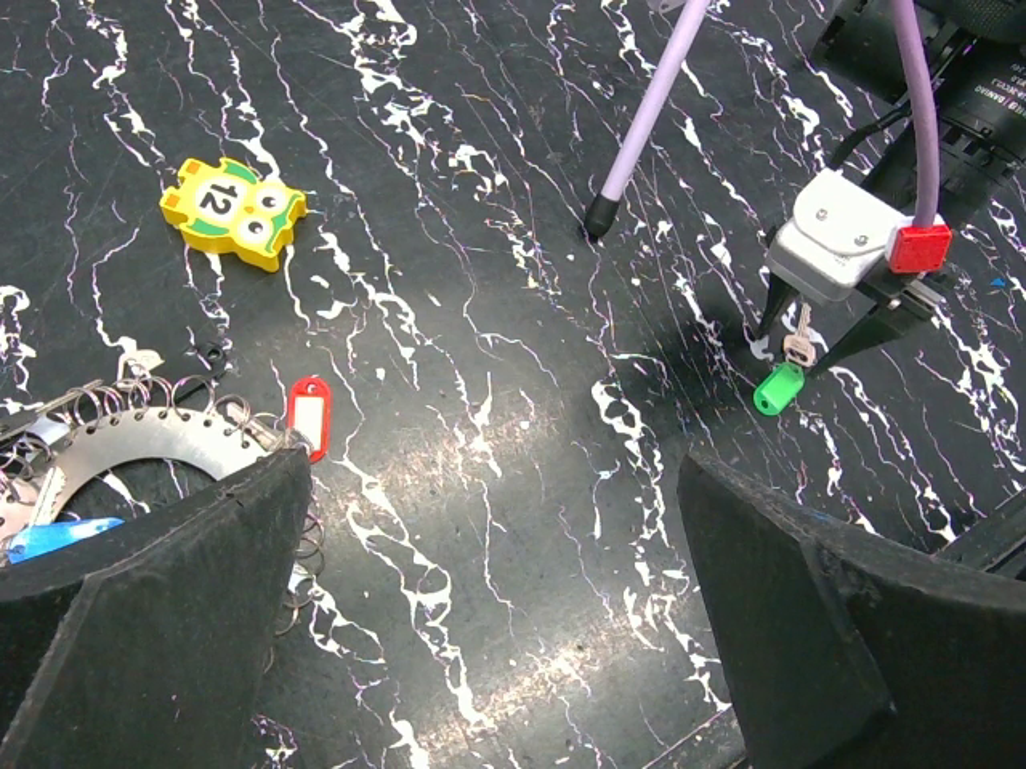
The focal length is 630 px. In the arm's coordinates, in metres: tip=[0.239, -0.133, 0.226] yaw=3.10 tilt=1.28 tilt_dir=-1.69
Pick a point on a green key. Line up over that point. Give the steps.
Green key: at (786, 383)
Spot straight below the gripper: (394, 566)
Error right in the picture ~ 0.260 m
Error up in the picture ~ 0.132 m
Picture right, in the arm's axes = (cos(yaw), sin(yaw)) = (cos(3.10), sin(3.10)) = (-0.999, 0.042)
Picture up, in the arm's axes = (-sin(yaw), cos(yaw)) = (-0.042, -0.999)
Move = error right * picture right + error up * picture up = 0.260 * (-0.999, 0.042) + 0.132 * (-0.042, -0.999) = (-0.265, -0.121) m
Goal = tip + move = (0.239, -0.133) + (-0.265, -0.121) = (-0.026, -0.254) m
Distance to move = sqrt((-0.265)**2 + (-0.121)**2) = 0.291 m
Already lined up (within 0.02 m)? 0.291 >= 0.02, so no
